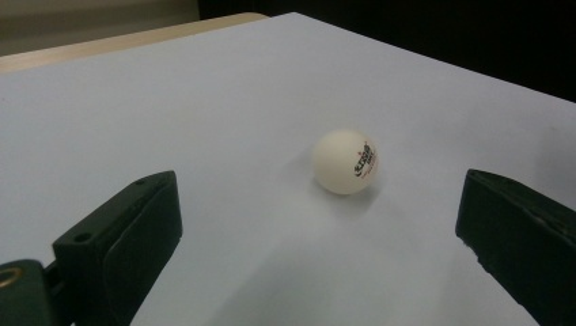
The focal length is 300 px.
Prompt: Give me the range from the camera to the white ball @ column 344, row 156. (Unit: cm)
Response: 16.3

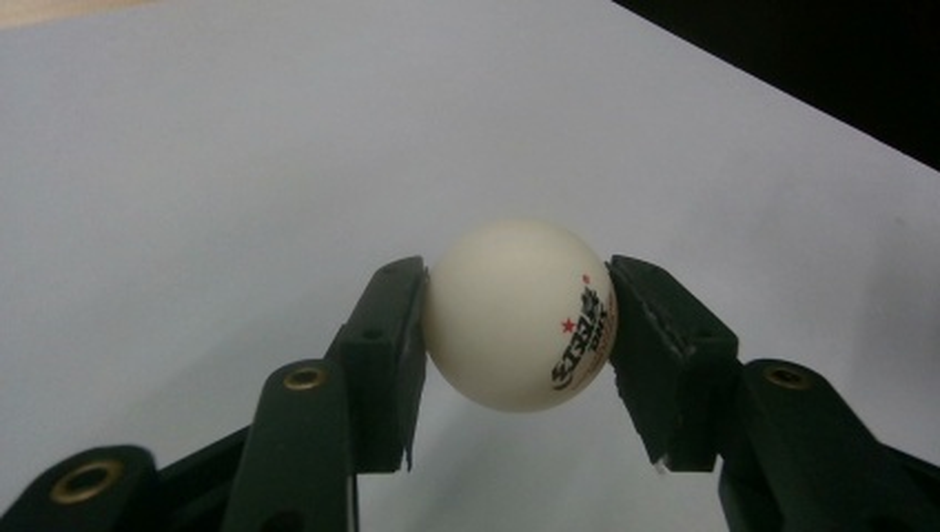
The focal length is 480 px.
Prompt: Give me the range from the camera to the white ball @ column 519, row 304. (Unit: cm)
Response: 7.1

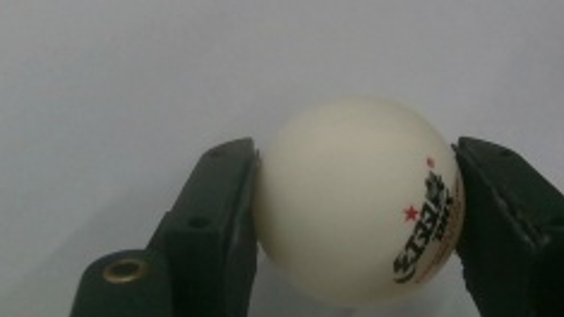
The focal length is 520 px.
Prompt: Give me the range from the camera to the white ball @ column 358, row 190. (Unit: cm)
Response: 7.2

